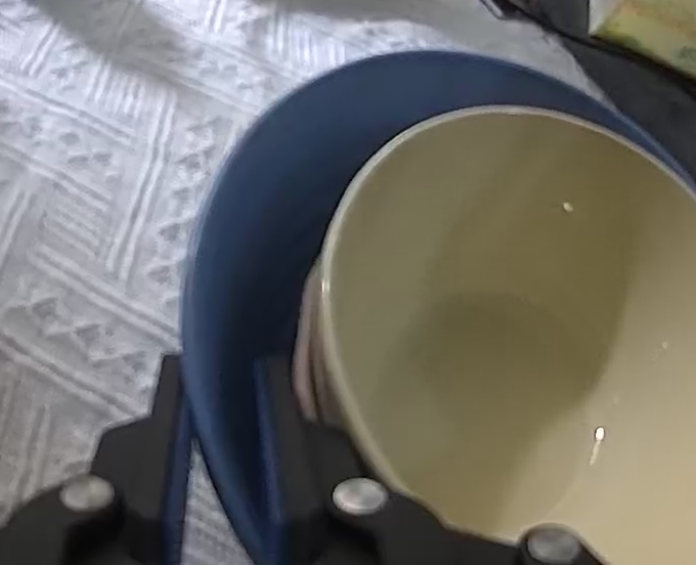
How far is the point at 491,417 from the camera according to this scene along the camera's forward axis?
17.1 cm

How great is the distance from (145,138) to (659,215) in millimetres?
186

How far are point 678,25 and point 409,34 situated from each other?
0.535ft

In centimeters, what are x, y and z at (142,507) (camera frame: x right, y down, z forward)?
(-2.6, 3.1, 7.8)

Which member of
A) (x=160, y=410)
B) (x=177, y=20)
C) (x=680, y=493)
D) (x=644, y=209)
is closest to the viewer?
(x=160, y=410)

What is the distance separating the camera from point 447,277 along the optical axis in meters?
0.174

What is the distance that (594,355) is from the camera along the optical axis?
0.179 m

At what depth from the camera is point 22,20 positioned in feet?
0.799

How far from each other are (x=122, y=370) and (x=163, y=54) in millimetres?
150

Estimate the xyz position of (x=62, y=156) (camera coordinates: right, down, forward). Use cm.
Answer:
(-10.7, -4.7, 21.6)

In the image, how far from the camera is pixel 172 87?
25.0 centimetres

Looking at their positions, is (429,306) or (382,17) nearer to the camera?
(429,306)

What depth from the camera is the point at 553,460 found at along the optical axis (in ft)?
0.555

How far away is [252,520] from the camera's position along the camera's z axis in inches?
3.84

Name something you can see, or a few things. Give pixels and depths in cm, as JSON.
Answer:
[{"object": "blue plate", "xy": [228, 215], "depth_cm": 12.9}]

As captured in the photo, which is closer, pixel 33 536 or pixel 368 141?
pixel 33 536

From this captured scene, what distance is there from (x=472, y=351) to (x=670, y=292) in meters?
0.061

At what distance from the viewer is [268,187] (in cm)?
14.3
